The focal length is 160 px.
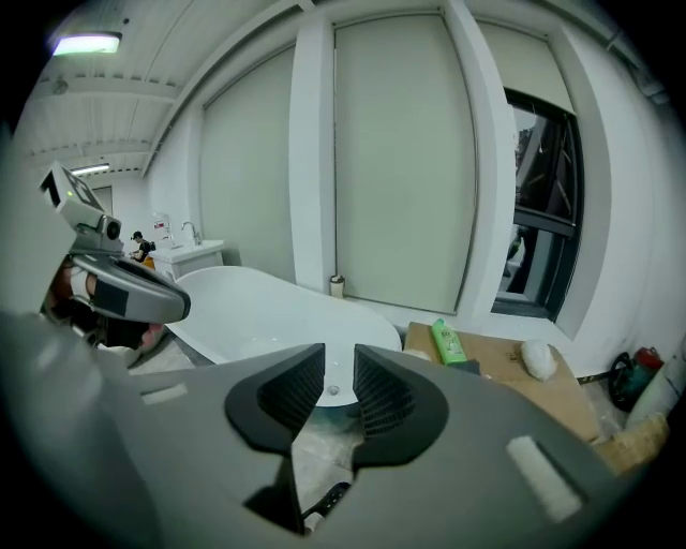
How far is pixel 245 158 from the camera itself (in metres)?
1.086

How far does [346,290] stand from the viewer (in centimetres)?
112.2

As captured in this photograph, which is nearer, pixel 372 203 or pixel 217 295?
pixel 372 203

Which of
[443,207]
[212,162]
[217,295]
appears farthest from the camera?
[212,162]

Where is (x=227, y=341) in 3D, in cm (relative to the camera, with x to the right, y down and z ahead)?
(-78.9, 49.0, 92.5)

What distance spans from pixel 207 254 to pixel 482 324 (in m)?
1.985

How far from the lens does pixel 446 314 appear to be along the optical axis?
88.7cm

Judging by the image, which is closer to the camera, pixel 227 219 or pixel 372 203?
pixel 372 203

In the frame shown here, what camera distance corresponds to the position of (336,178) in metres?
0.911

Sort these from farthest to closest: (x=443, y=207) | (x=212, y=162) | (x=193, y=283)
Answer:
1. (x=212, y=162)
2. (x=193, y=283)
3. (x=443, y=207)

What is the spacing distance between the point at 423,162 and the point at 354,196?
0.430m

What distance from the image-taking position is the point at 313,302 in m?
0.965

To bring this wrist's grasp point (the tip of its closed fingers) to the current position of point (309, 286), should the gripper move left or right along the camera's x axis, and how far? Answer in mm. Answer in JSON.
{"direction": "left", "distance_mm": 207}

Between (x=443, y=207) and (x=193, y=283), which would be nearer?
(x=443, y=207)

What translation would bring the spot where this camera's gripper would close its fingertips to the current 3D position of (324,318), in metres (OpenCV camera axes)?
(-0.104, 0.241, 0.844)

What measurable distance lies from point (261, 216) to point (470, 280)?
148.9cm

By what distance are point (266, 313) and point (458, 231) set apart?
1.280m

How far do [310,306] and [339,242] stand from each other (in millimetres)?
440

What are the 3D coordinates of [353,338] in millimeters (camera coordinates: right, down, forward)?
(58, 371, 844)

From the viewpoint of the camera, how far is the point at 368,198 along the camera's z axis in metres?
0.881

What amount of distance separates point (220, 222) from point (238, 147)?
30.82 inches

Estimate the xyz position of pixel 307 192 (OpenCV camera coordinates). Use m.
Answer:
(-0.196, -0.429, 0.833)

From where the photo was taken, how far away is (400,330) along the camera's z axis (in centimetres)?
83.2

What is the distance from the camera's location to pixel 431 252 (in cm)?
83.6

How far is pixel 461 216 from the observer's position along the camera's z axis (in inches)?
28.02

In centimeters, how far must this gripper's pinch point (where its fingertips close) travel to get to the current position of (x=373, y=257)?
90.4

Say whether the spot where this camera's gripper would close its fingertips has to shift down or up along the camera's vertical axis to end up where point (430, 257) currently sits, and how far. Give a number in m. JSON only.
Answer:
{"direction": "up", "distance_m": 0.123}
